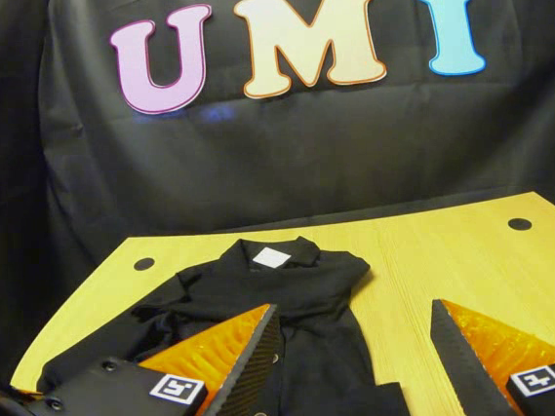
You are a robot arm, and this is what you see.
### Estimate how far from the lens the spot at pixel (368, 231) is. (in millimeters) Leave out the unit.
632

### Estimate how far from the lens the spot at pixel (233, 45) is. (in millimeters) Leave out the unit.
691

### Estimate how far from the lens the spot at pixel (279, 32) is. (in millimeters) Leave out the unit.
671

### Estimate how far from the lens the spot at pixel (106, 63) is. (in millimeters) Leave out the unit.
714

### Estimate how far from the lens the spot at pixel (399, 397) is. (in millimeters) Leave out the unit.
253

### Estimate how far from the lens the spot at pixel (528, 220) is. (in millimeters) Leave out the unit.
496

